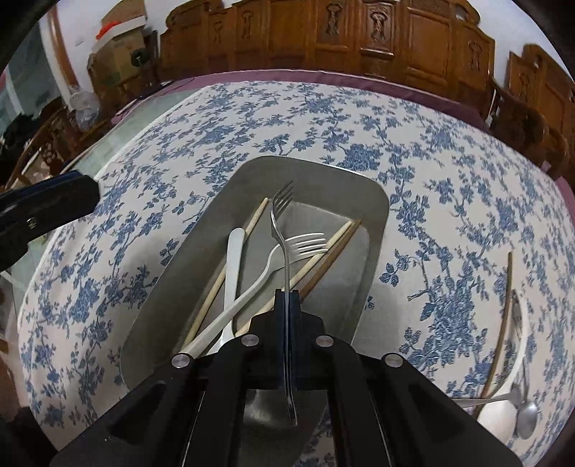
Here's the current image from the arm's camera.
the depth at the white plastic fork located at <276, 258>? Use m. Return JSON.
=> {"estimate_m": 0.179}
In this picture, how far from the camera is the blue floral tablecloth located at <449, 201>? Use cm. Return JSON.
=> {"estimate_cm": 20.5}
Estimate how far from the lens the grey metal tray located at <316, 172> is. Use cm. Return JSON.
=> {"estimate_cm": 17.6}
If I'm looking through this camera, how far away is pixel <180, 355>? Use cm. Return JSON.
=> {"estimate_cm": 6.7}
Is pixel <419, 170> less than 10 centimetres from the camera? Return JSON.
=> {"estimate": false}
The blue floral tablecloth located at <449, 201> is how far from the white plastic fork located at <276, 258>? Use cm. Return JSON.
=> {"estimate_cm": 21.0}
